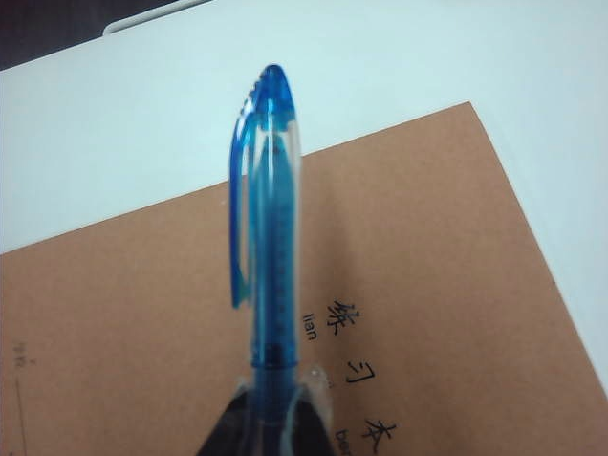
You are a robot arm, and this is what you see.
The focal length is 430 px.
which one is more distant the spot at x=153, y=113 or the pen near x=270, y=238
the spot at x=153, y=113
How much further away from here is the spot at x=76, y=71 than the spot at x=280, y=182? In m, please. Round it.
0.13 m
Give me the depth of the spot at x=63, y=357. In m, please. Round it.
0.18 m
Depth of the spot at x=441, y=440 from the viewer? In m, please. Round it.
0.16 m
